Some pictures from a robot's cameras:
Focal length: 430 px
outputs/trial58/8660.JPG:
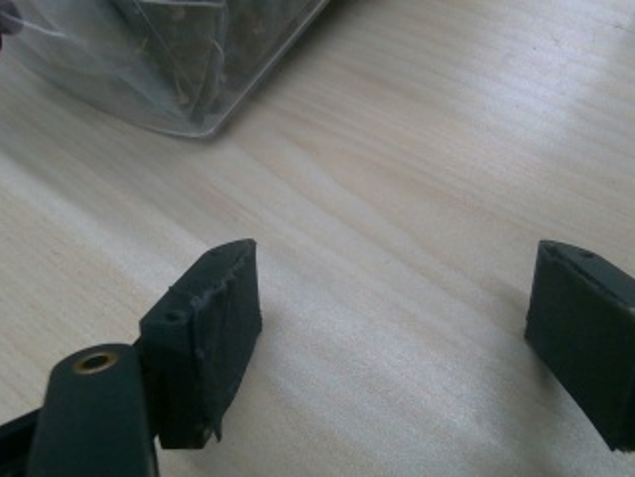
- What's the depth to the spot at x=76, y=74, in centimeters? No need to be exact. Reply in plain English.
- 13 centimetres.
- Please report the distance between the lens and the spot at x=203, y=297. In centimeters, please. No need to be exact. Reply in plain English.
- Maybe 7 centimetres.
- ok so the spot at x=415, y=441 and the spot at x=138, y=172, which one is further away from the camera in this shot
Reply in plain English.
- The spot at x=138, y=172 is deeper.
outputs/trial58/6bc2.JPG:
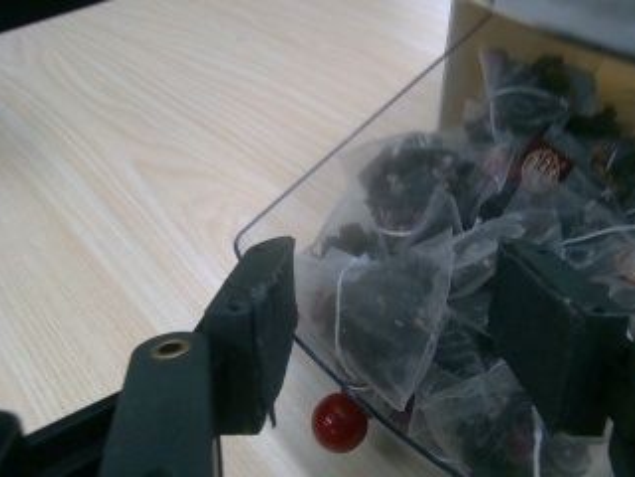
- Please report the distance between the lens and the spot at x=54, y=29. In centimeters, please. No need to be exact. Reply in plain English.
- It's 43 centimetres away.
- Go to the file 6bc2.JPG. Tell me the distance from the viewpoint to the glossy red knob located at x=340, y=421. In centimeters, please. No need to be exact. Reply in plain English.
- Depth: 13 centimetres.
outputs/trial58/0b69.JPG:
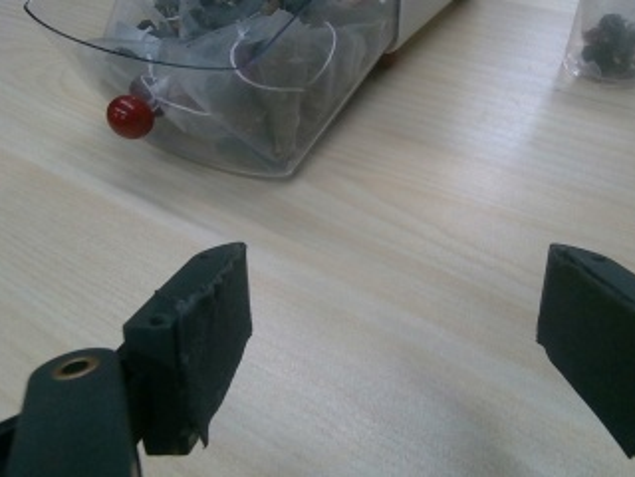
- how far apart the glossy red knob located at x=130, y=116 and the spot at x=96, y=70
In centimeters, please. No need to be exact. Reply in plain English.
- Around 3 centimetres.
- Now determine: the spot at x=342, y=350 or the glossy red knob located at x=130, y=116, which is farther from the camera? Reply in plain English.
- I'd go with the glossy red knob located at x=130, y=116.
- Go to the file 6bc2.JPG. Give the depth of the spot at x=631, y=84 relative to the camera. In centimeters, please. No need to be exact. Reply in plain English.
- 15 centimetres.
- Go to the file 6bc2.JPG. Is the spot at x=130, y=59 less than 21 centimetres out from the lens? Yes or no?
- No
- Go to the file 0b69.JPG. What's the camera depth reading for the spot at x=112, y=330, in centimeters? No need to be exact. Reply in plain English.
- The spot at x=112, y=330 sits about 16 centimetres away.
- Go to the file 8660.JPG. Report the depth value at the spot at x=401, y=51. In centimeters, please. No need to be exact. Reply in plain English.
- Somewhere near 16 centimetres.
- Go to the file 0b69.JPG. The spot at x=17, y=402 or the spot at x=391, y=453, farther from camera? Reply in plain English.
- The spot at x=17, y=402 is further away.
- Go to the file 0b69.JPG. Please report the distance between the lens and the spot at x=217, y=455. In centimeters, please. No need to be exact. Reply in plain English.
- Roughly 13 centimetres from the viewpoint.
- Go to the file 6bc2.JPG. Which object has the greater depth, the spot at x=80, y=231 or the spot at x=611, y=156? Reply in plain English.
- Probably the spot at x=80, y=231.
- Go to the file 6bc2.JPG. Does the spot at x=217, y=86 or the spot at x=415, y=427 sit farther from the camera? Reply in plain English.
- Looks like the spot at x=217, y=86.
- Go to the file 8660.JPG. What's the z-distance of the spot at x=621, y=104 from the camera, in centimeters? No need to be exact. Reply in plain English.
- Its depth is about 14 centimetres.
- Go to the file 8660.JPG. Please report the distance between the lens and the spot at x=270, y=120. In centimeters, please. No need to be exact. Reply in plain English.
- 14 centimetres.
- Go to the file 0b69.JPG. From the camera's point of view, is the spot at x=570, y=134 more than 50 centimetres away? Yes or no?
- No
